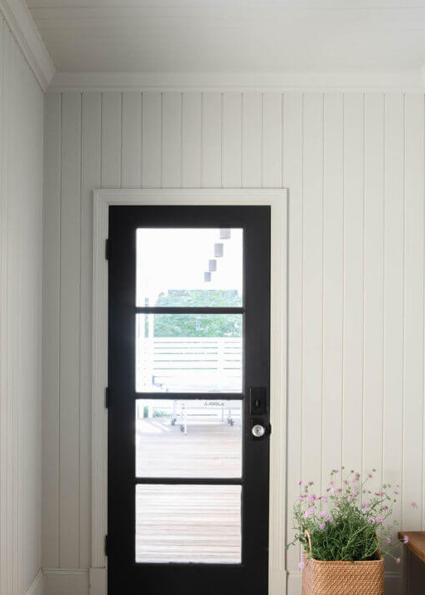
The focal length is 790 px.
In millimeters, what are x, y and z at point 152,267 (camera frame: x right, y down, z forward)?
(-301, -151, 3932)

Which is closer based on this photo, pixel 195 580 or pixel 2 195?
pixel 2 195

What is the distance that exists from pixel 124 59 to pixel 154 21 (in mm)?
489

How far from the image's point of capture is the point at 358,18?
10.5 feet

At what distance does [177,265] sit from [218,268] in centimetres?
20

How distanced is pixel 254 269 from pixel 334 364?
1.98ft

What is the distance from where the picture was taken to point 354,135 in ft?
12.9

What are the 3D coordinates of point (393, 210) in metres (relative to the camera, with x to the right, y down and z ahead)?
(0.89, -0.43, 3.91)

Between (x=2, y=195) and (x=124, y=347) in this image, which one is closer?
(x=2, y=195)

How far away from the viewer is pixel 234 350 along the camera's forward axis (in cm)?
393

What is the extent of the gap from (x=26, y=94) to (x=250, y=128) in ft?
3.69

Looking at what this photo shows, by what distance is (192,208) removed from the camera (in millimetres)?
3922

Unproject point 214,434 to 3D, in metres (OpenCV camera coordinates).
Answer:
(0.01, 0.67, 3.92)

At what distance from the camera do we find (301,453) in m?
3.90

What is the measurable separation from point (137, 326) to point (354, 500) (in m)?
1.32

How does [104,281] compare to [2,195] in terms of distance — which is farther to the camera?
[104,281]

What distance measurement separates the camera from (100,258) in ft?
12.8

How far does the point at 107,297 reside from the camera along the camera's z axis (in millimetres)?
3904

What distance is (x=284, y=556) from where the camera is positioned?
3907mm

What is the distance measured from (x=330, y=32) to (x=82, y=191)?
1419mm

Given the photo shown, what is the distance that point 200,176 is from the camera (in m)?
3.92
